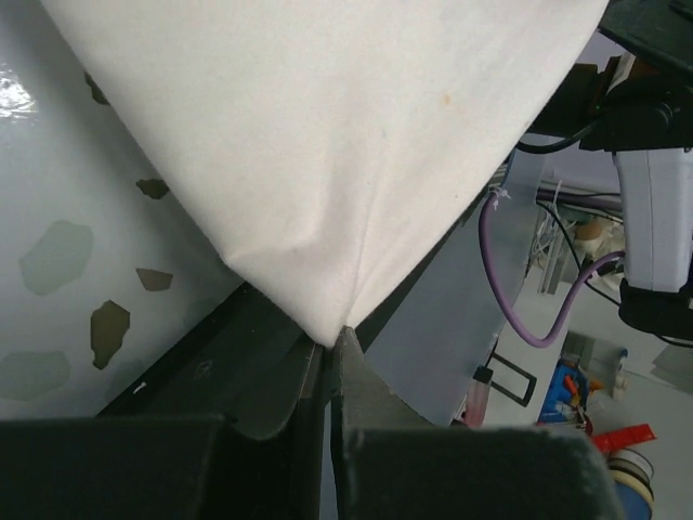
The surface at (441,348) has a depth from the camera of 46 cm.
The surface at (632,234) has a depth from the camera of 42 cm.
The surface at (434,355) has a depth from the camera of 45 cm.
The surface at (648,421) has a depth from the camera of 270 cm.
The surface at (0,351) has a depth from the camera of 10 cm.
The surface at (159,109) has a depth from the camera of 10 cm.
